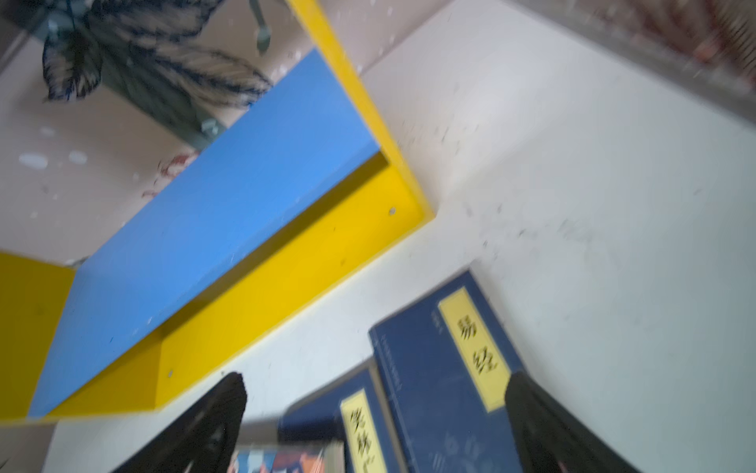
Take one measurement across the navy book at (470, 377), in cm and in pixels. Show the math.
True size ≈ 12.6 cm
Edges: (389, 402), (521, 363)
Size in pixels = √((521 − 389)² + (402 − 363)²) = 138 px
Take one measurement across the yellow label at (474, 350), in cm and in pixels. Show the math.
True size ≈ 3.1 cm
Edges: (461, 357), (493, 341)
Size in pixels = √((493 − 461)² + (357 − 341)²) = 36 px
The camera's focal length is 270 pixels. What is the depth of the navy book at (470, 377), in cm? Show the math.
Distance from the camera = focal length × true size ÷ size in pixels = 270 × 12.6 ÷ 138 = 24.7 cm
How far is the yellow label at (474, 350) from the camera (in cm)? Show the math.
Distance from the camera = focal length × true size ÷ size in pixels = 270 × 3.1 ÷ 36 = 23.2 cm
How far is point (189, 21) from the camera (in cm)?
41.5
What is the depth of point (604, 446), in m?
0.06
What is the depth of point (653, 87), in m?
0.27
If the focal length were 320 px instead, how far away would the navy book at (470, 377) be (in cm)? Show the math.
Distance from the camera = focal length × true size ÷ size in pixels = 320 × 12.6 ÷ 138 = 29.2 cm
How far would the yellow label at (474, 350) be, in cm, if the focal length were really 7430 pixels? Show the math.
Distance from the camera = focal length × true size ÷ size in pixels = 7430 × 3.1 ÷ 36 = 639.8 cm
